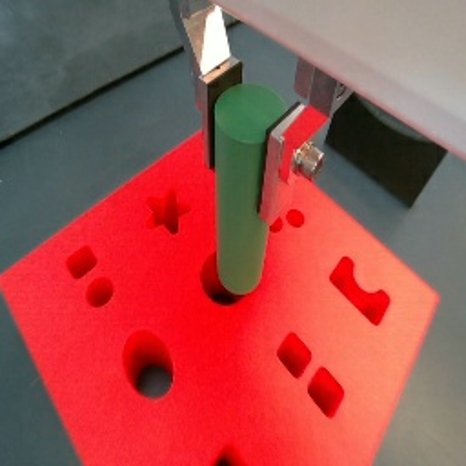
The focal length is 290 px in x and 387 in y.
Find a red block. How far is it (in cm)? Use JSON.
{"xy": [314, 366], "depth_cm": 18.2}
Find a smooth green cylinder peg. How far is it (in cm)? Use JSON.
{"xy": [244, 113], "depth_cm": 12.4}
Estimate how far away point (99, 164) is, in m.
0.32
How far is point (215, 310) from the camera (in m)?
0.20
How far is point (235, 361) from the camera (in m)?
0.18
